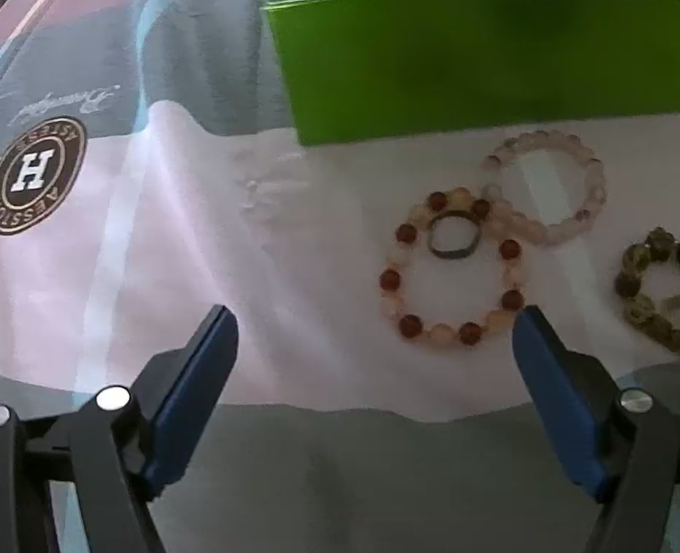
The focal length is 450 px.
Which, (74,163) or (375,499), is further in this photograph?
(74,163)

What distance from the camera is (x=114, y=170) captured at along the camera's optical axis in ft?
0.643

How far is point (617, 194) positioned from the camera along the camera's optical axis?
0.161m

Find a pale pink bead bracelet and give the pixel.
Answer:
(547, 189)

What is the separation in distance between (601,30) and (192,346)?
17.5 cm

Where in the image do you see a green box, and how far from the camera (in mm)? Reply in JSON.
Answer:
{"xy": [526, 59], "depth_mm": 145}

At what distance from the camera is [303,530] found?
126 millimetres

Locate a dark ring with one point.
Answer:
(452, 236)

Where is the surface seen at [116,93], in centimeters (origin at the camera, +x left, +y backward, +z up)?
(13.4, -22.2, 10.0)

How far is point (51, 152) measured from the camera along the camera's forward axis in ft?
0.685

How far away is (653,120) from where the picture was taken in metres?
0.175

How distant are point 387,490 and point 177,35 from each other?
0.254 metres

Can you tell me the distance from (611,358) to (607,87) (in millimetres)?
118

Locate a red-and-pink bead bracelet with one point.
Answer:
(452, 277)

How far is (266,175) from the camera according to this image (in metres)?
0.183

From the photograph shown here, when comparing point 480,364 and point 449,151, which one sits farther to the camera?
point 449,151

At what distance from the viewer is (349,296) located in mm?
157

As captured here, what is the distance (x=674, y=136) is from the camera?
16.9 cm

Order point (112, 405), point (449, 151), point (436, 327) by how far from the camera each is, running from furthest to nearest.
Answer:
point (449, 151) → point (436, 327) → point (112, 405)

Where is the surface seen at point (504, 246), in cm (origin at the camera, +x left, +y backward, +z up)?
(-6.1, -15.7, 1.0)

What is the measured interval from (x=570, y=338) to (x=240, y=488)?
4.79 inches
